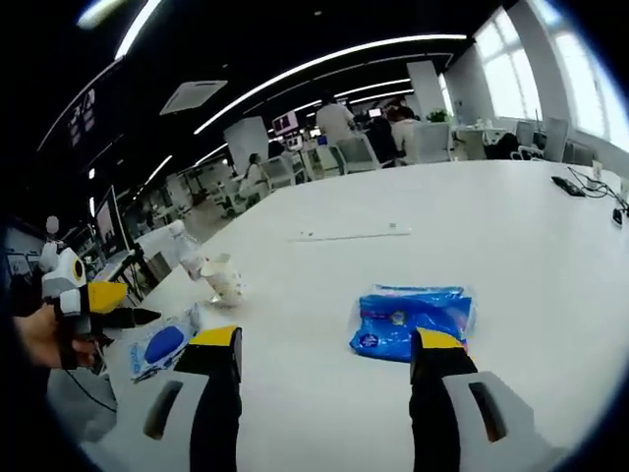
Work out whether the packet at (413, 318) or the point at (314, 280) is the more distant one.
The point at (314, 280).

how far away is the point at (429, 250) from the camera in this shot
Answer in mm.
323 mm.

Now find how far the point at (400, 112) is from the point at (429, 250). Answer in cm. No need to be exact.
216 cm.

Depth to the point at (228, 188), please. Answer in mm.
3863 mm.

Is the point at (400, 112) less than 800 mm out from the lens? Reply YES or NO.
NO.

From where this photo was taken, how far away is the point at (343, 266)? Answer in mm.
360 mm.

